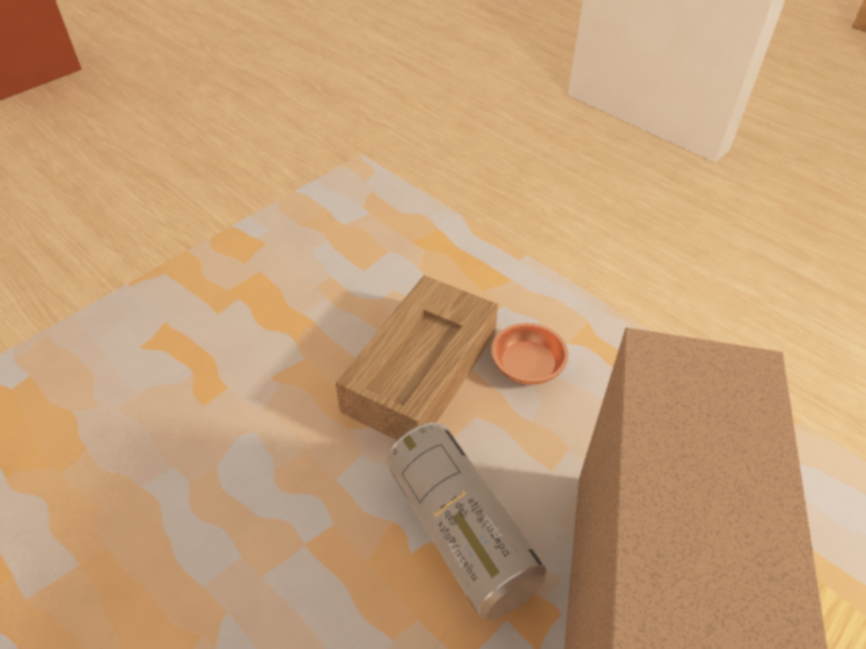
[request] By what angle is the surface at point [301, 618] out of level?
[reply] 0 degrees
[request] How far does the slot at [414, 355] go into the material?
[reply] 0.7 cm
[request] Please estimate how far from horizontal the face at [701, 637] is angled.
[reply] 0 degrees
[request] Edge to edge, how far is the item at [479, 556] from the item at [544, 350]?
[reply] 8.2 cm
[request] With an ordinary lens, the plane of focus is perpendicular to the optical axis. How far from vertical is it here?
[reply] 48 degrees
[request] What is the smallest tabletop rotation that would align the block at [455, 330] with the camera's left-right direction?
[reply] 61 degrees
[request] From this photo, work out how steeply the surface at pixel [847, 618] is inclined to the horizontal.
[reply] 22 degrees
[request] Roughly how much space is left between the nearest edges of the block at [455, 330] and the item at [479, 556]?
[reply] 0.8 cm
